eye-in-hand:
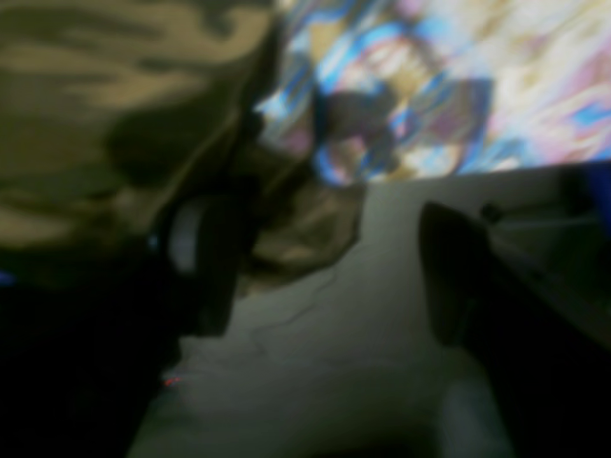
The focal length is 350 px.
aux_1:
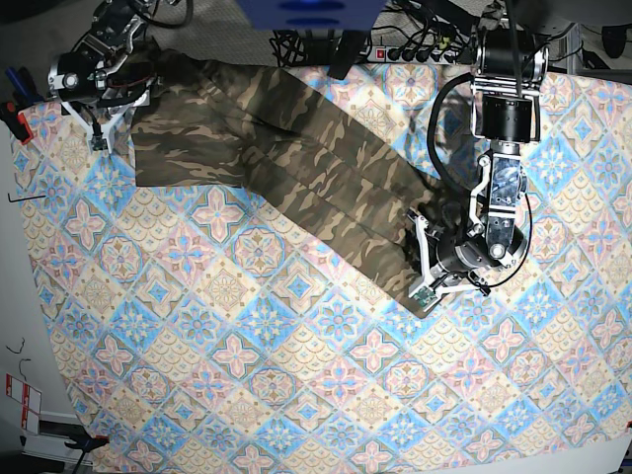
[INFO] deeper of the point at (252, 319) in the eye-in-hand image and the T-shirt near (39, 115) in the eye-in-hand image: The point at (252, 319) in the eye-in-hand image.
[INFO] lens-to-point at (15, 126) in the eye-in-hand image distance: 12.6 centimeters.
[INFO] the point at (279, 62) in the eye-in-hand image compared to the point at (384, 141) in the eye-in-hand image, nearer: The point at (279, 62) in the eye-in-hand image.
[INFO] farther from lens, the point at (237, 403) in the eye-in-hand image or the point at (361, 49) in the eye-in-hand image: The point at (237, 403) in the eye-in-hand image.
